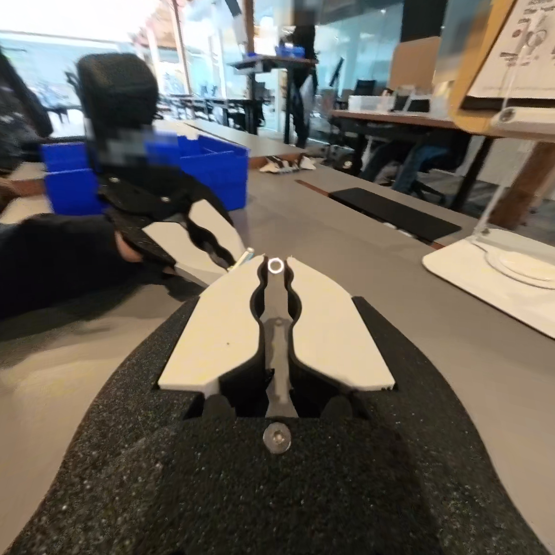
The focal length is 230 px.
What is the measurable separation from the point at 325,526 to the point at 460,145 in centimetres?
252.3

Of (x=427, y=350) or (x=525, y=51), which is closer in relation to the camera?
(x=427, y=350)

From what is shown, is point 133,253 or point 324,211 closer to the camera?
point 133,253

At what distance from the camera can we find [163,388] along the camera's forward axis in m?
0.062

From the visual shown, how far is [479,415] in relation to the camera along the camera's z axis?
0.553 ft

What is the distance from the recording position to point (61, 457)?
5.70 inches

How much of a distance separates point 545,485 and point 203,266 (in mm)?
263

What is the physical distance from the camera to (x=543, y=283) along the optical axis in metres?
0.278

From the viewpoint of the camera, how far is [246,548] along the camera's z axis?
0.117 ft

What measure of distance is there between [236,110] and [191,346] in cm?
529.6

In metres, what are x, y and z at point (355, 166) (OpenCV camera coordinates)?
(0.786, -1.128, 2.358)

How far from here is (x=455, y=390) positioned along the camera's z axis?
0.183 metres

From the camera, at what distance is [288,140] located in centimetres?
319.8

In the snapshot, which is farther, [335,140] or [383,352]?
[335,140]

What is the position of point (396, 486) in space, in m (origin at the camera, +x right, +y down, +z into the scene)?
(0.022, 0.038, 0.042)

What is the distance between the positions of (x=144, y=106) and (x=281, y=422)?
8.09 inches

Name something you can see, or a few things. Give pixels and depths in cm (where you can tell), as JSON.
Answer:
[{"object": "bolt", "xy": [244, 258]}, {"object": "blue bin", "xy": [210, 171], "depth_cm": 37.9}]

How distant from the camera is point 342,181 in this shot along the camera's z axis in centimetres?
61.8
